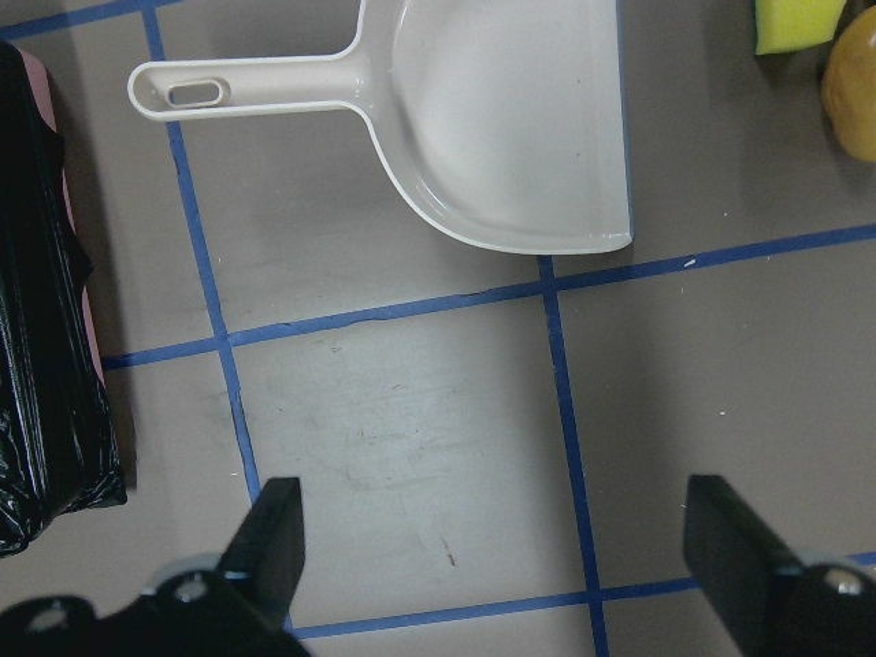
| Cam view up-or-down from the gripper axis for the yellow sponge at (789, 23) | up |
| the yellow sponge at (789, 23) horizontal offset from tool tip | 19.2 cm right |
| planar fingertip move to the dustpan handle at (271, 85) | 11.7 cm left / 13.0 cm up |
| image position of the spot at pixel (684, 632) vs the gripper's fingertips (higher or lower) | lower |
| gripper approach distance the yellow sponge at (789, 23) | 28.0 cm |
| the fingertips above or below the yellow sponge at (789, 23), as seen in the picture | below |
